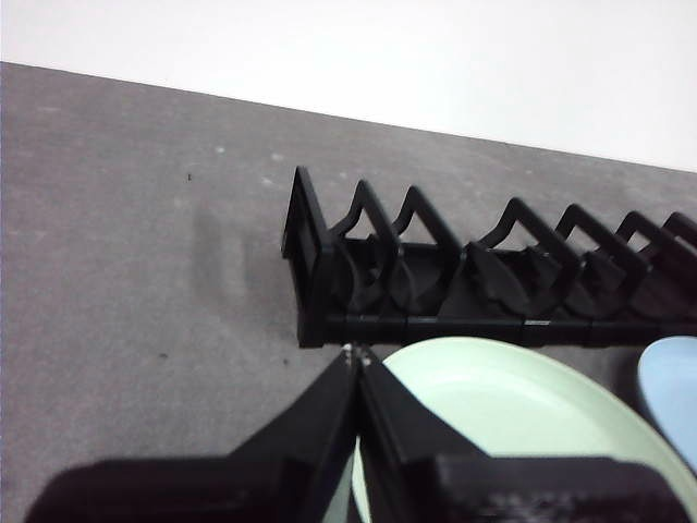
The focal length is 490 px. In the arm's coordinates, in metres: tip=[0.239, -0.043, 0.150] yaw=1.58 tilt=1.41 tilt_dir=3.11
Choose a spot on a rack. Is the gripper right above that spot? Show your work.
Rack: at (315, 262)
Where the gripper would land: below the image
Offset right in the image ≈ -0.011 m
Offset up in the image ≈ 0.166 m
Image right, in the arm's axes = (cos(yaw), sin(yaw)) = (cos(1.58), sin(1.58)) = (-0.009, 1.000)
Image up, in the arm's axes = (-sin(yaw), cos(yaw)) = (-1.000, -0.009)
Move = offset right × image right + offset up × image up = -0.011 × (-0.009, 1.000) + 0.166 × (-1.000, -0.009) = (-0.166, -0.012) m
Target = tip + move = (0.239, -0.043) + (-0.166, -0.012) = (0.073, -0.055) m
Length of the move = √((-0.166)² + (-0.012)²) = 0.166 m
Lined up (within 0.02 m)? 0.166 ≥ 0.02, so no
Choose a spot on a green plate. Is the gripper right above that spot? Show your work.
Green plate: at (512, 414)
Where the gripper would land: below the image
Offset right in the image ≈ 0.131 m
Offset up in the image ≈ 0.134 m
Image right, in the arm's axes = (cos(yaw), sin(yaw)) = (cos(1.58), sin(1.58)) = (-0.009, 1.000)
Image up, in the arm's axes = (-sin(yaw), cos(yaw)) = (-1.000, -0.009)
Move = offset right × image right + offset up × image up = 0.131 × (-0.009, 1.000) + 0.134 × (-1.000, -0.009) = (-0.135, 0.130) m
Target = tip + move = (0.239, -0.043) + (-0.135, 0.130) = (0.104, 0.087) m
Length of the move = √((-0.135)² + 0.130²) = 0.187 m
Lined up (within 0.02 m)? 0.187 ≥ 0.02, so no
